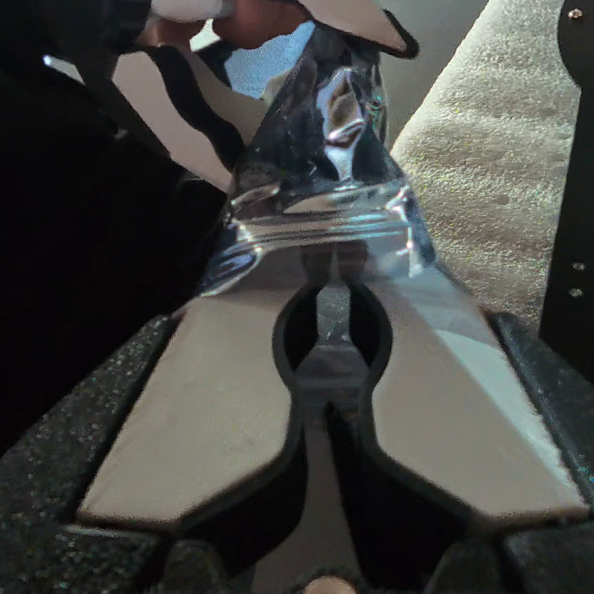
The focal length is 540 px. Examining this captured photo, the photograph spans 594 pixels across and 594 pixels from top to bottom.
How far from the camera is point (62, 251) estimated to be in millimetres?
329

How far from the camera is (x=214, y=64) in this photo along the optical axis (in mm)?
375

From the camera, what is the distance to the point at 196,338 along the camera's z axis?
9.2cm

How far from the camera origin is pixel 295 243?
0.104 meters

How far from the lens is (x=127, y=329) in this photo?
0.343 m

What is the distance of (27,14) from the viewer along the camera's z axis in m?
0.344

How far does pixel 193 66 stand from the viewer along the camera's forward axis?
0.739 ft

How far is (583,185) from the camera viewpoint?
185 millimetres
